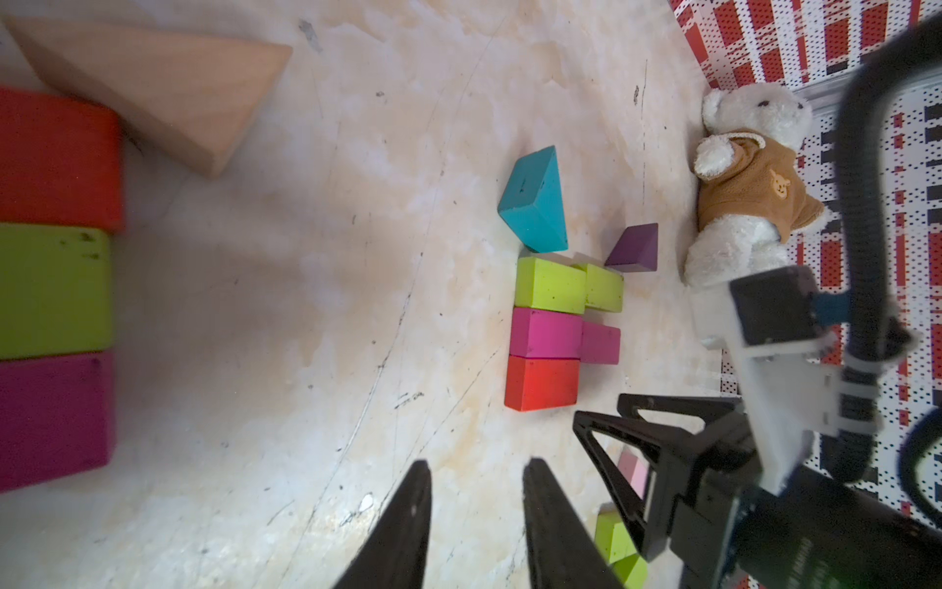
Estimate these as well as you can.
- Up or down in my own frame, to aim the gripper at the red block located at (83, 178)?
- Up.
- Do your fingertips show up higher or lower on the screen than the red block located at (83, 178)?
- Lower.
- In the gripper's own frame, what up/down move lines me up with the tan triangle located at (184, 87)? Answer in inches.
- Up 3.7 inches.
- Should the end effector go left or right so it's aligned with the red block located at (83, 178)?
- Left.
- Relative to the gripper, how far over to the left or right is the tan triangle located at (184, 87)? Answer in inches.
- Left 2.9 inches.
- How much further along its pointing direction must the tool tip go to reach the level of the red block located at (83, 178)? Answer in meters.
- Roughly 0.023 meters.
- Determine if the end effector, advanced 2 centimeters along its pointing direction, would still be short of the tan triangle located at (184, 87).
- Yes.
